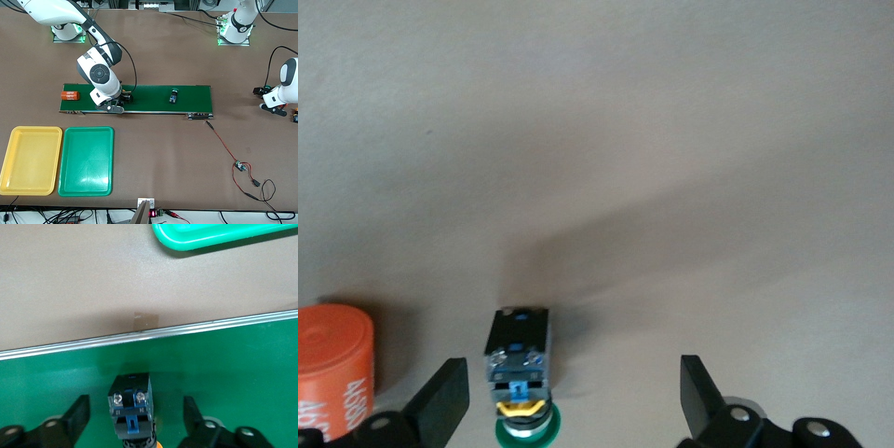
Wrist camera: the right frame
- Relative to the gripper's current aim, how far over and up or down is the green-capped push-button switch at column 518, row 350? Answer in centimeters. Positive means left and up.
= [2.8, 0.3]
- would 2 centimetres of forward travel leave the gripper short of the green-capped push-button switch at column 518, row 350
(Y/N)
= N
